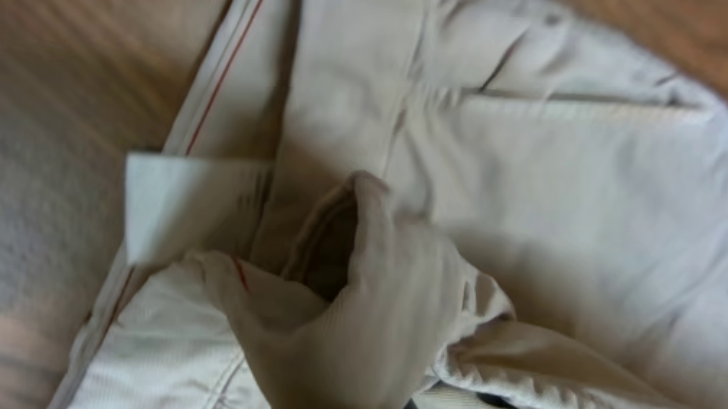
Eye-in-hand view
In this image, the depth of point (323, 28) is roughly fifteen centimetres.
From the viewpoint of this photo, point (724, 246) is twenty-eight centimetres away.
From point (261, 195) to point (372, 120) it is five centimetres.
